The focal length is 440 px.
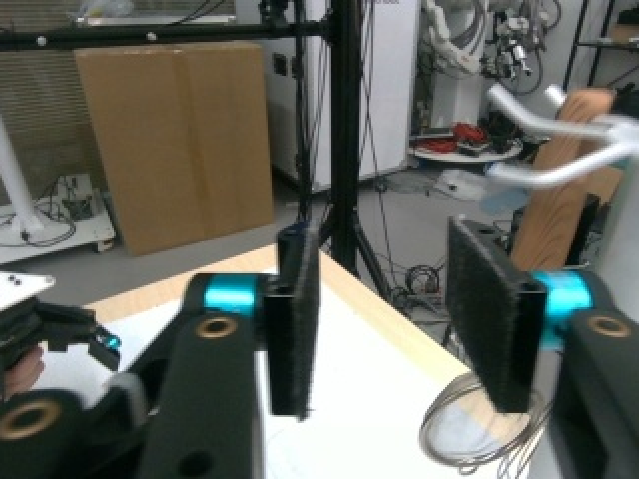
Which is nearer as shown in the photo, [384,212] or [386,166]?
[384,212]

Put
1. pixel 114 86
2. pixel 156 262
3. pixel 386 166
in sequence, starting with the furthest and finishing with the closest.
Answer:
1. pixel 386 166
2. pixel 156 262
3. pixel 114 86

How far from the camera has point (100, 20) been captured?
195.5 cm

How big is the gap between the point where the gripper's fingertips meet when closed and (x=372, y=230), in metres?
2.207

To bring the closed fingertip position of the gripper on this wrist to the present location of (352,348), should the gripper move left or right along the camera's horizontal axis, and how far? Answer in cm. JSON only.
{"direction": "right", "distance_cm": 3.4}

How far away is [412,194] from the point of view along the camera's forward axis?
2665 mm

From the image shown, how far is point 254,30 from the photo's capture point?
126.8 centimetres

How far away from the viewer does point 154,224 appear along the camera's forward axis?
2.039 metres

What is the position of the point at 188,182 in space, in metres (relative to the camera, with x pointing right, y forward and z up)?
(-0.601, 2.032, 0.262)

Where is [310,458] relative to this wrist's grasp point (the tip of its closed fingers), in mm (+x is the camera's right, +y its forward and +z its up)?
(-24, 370, -237)

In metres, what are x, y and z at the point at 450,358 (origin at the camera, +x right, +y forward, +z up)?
(0.186, 0.607, -0.169)

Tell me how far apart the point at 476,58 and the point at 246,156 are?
1.610 m

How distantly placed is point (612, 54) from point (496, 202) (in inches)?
52.77

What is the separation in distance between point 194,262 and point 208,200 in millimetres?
312

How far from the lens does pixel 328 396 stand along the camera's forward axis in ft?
1.818

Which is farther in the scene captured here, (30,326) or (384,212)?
(384,212)

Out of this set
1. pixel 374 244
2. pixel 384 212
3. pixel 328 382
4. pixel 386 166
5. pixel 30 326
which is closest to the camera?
pixel 30 326

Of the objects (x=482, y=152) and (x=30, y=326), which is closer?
(x=30, y=326)

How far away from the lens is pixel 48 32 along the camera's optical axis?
1.042 meters

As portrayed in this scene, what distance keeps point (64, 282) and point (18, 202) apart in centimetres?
49.0

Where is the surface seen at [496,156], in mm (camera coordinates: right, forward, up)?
(1191, 2863, 558)

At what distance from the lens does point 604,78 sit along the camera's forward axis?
2.827 metres

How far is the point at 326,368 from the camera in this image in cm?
59.7

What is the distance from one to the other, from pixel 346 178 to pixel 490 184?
5.102 ft

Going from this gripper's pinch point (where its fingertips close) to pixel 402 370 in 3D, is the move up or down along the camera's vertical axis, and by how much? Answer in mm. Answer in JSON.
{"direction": "down", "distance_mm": 173}

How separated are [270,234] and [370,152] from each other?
2.687 feet

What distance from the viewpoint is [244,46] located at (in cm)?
189.6
